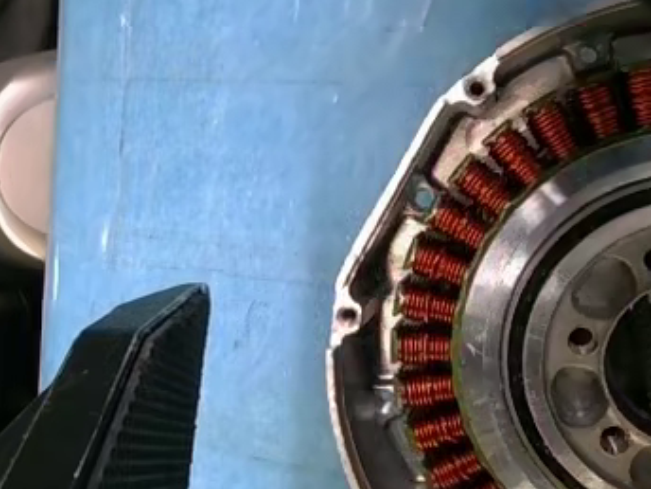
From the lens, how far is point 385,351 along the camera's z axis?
12.1cm

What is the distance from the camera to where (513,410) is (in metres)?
0.112

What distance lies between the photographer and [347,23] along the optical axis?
0.519 ft

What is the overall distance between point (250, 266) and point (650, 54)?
9.4 cm

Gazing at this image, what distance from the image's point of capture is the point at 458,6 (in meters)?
0.150

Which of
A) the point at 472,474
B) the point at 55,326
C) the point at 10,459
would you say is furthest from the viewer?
the point at 55,326

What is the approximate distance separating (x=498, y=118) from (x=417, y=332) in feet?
0.116

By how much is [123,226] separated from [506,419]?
104 millimetres

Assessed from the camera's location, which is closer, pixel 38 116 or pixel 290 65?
pixel 290 65

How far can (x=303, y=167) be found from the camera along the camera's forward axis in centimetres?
16.3

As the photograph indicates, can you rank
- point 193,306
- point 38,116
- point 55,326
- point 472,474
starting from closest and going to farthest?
point 193,306
point 472,474
point 55,326
point 38,116

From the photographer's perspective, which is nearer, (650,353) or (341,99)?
(650,353)

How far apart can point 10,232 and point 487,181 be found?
215mm

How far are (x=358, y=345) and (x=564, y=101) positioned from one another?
0.157 feet

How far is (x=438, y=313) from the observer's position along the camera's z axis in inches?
4.59

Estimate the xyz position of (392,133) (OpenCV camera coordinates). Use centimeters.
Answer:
(1.4, -2.3, 15.6)

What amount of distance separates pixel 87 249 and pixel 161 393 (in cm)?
11.1

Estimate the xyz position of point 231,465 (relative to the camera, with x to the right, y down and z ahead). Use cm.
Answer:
(-2.1, 5.0, 17.0)

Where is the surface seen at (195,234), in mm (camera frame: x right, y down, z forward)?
(-29, -2, 172)

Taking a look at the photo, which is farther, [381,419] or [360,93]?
[360,93]

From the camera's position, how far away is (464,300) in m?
0.113

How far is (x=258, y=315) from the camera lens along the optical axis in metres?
0.167

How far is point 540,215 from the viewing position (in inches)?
4.27
